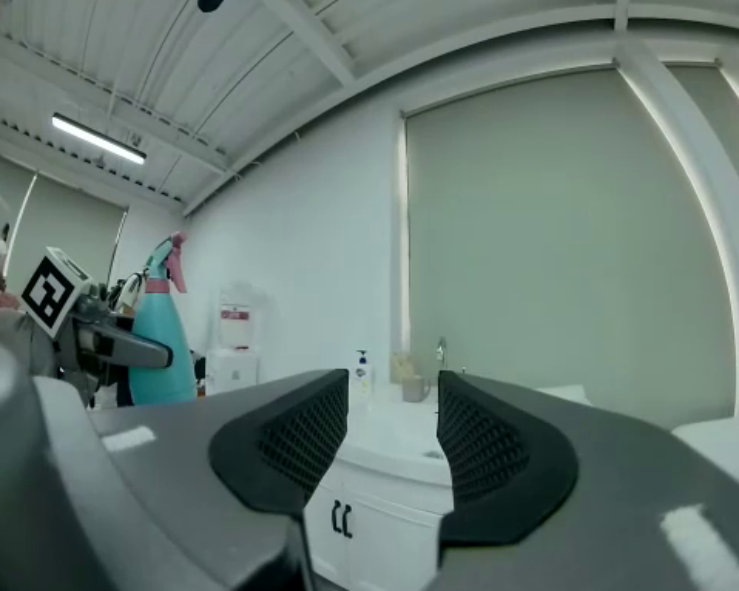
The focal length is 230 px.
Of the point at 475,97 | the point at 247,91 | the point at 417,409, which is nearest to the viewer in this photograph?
the point at 417,409

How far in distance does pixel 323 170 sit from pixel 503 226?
126.2 cm

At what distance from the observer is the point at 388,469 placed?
0.46m

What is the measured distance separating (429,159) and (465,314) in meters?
0.92

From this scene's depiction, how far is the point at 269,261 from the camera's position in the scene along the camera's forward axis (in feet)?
5.56

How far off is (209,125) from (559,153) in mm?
2973

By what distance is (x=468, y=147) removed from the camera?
107.6 cm

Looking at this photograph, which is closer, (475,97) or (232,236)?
(475,97)

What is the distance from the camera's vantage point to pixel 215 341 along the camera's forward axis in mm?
2108

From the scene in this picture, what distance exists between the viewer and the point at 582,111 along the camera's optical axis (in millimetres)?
702

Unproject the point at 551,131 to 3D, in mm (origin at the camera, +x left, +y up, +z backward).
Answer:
(-942, 833, -812)

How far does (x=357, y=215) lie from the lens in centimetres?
125.7

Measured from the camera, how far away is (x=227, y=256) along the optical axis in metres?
2.20

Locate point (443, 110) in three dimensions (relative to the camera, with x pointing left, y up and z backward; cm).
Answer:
(-46.7, 120.7, -118.7)

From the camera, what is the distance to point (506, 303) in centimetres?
91.8

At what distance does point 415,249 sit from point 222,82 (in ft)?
6.99

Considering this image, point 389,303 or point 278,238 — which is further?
point 278,238

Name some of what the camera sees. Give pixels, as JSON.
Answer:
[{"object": "bottle", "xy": [158, 332]}]
